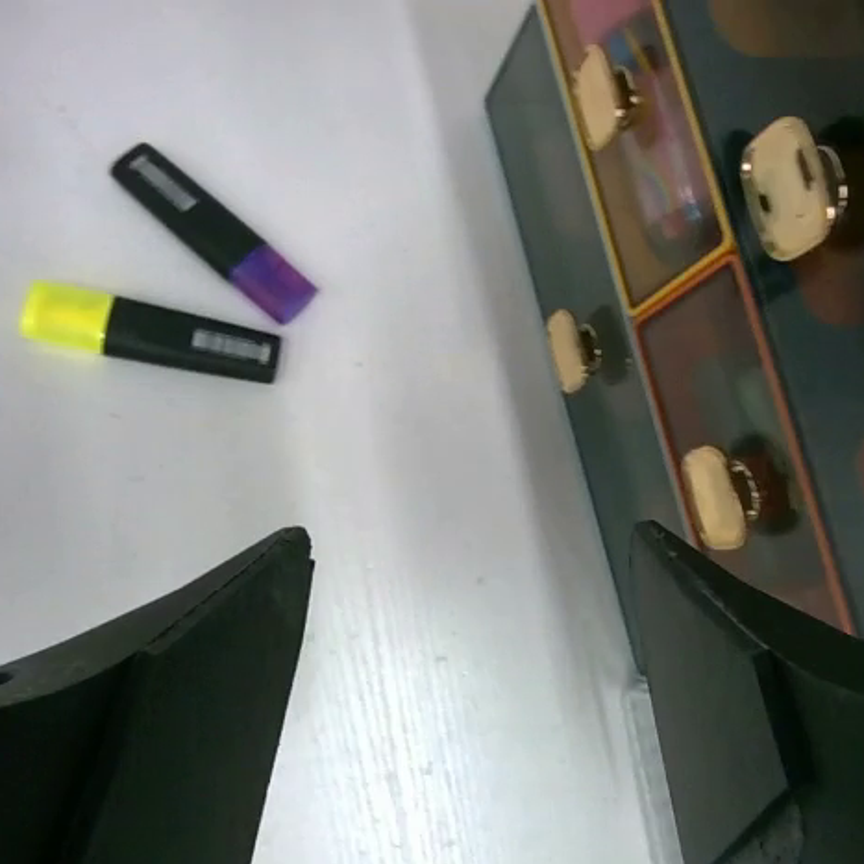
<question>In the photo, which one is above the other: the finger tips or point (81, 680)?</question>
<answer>the finger tips</answer>
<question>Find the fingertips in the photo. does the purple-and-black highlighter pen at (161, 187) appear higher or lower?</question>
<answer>higher</answer>
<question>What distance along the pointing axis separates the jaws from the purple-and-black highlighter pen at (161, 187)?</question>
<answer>22.4 cm</answer>
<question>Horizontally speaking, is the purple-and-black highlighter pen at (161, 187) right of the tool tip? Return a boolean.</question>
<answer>false</answer>
